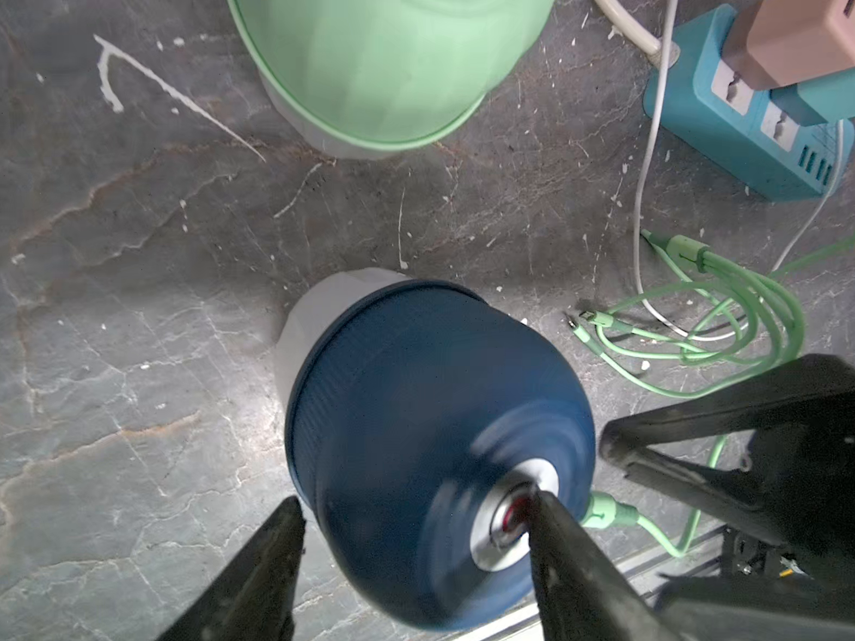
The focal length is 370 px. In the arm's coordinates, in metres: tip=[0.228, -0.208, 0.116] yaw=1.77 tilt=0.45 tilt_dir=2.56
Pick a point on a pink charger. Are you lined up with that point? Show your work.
Pink charger: pixel (812, 40)
Spot straight below the gripper: (417, 518)
Error right in the image ≈ 0.214 m
Error up in the image ≈ 0.157 m
Image right, in the arm's axes = (cos(yaw), sin(yaw)) = (cos(1.77), sin(1.77)) = (-0.198, 0.980)
Image up, in the arm's axes = (-sin(yaw), cos(yaw)) = (-0.980, -0.198)
Move = error right * image right + error up * image up = 0.214 * (-0.198, 0.980) + 0.157 * (-0.980, -0.198) = (-0.196, 0.179) m
Target = tip + move = (0.228, -0.208) + (-0.196, 0.179) = (0.032, -0.029) m
Length of the move = sqrt((-0.196)^2 + 0.179^2) = 0.265 m
Lined up (within 0.02 m)? 0.265 >= 0.02, so no
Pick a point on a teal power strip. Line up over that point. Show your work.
Teal power strip: pixel (732, 130)
Spot straight below the gripper: (417, 518)
Error right in the image ≈ 0.228 m
Error up in the image ≈ 0.130 m
Image right, in the arm's axes = (cos(yaw), sin(yaw)) = (cos(1.77), sin(1.77)) = (-0.198, 0.980)
Image up, in the arm's axes = (-sin(yaw), cos(yaw)) = (-0.980, -0.198)
Move = error right * image right + error up * image up = 0.228 * (-0.198, 0.980) + 0.130 * (-0.980, -0.198) = (-0.173, 0.198) m
Target = tip + move = (0.228, -0.208) + (-0.173, 0.198) = (0.055, -0.010) m
Length of the move = sqrt((-0.173)^2 + 0.198^2) = 0.263 m
Lined up before moving (within 0.02 m)? 0.263 >= 0.02, so no
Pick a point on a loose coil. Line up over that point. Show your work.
Loose coil: pixel (715, 316)
Spot straight below the gripper: (417, 518)
Error right in the image ≈ 0.278 m
Error up in the image ≈ 0.016 m
Image right, in the arm's axes = (cos(yaw), sin(yaw)) = (cos(1.77), sin(1.77)) = (-0.198, 0.980)
Image up, in the arm's axes = (-sin(yaw), cos(yaw)) = (-0.980, -0.198)
Move = error right * image right + error up * image up = 0.278 * (-0.198, 0.980) + 0.016 * (-0.980, -0.198) = (-0.071, 0.269) m
Target = tip + move = (0.228, -0.208) + (-0.071, 0.269) = (0.157, 0.061) m
Length of the move = sqrt((-0.071)^2 + 0.269^2) = 0.278 m
Lined up before moving (within 0.02 m)? 0.278 >= 0.02, so no
